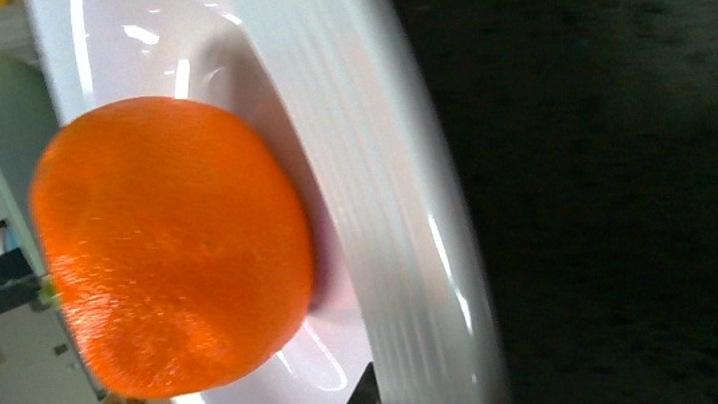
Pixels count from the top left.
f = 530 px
Q: How wide should I open the fingers to get around the orange seen at x=171, y=220, in cm? No need to be exact.
A: Roughly 6 centimetres.
Q: distance camera the plate seen at x=272, y=28
Measure in cm. No need to be exact.
A: Somewhere near 6 centimetres.
Q: distance from camera to the orange seen at x=171, y=220, in cm? No need to be exact.
A: It's 11 centimetres away.
Q: The orange seen at x=171, y=220 from the plate seen at x=272, y=28, distance, in cm? No need to be exact.
A: 6 centimetres or so.
